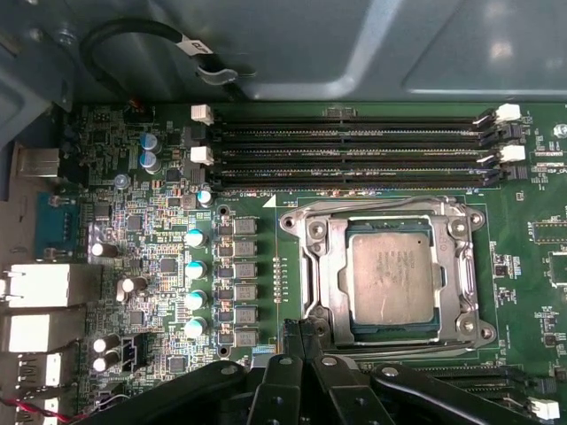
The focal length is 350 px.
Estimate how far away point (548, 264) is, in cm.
17.7
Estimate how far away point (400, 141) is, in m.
0.180
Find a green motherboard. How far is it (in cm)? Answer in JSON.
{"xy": [167, 238], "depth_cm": 17.3}
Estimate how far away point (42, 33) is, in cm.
12.2
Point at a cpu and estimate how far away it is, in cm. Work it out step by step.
Location: (391, 285)
Edges: (388, 232), (390, 324)
Size in the image = sqrt((390 - 388)^2 + (324 - 232)^2) = 92 px
Real size ≈ 4.3 cm
Distance from the camera = focal length * real size / size in the image = 350 * 4.3 / 92 = 16.4 cm
